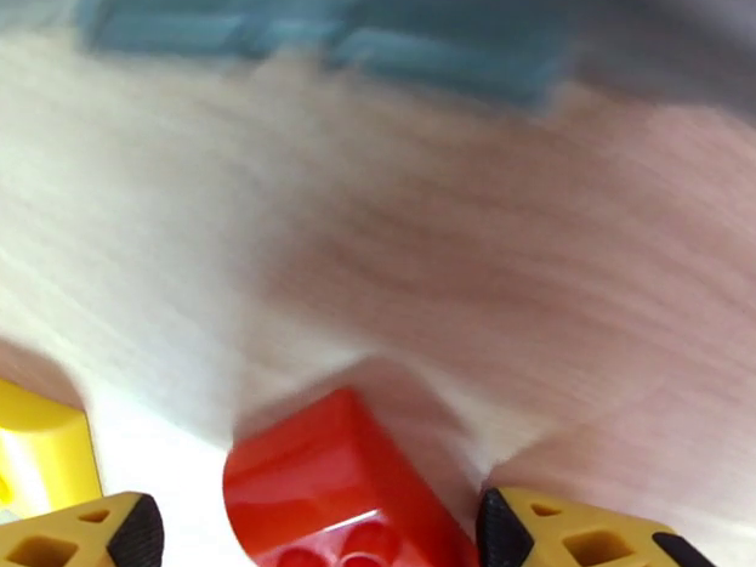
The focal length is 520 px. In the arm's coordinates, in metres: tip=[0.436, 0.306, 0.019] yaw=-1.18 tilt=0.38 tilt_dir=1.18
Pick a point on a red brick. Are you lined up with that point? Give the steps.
Red brick: pixel (345, 522)
Going straight down, the gripper lands at: (322, 521)
Offset right in the picture: about 0.007 m
Offset up in the picture: about 0.009 m
Picture right, in the arm's axes = (cos(yaw), sin(yaw)) = (cos(-1.18), sin(-1.18)) = (0.381, -0.925)
Picture up, in the arm's axes = (-sin(yaw), cos(yaw)) = (0.925, 0.381)
Move = offset right * picture right + offset up * picture up = 0.007 * (0.381, -0.925) + 0.009 * (0.925, 0.381) = (0.011, -0.003) m
New position = tip + move = (0.436, 0.306) + (0.011, -0.003) = (0.447, 0.303) m
Length of the move = sqrt(0.011^2 + (-0.003)^2) = 0.011 m
Lined up (within 0.02 m)? 0.011 < 0.02, so yes
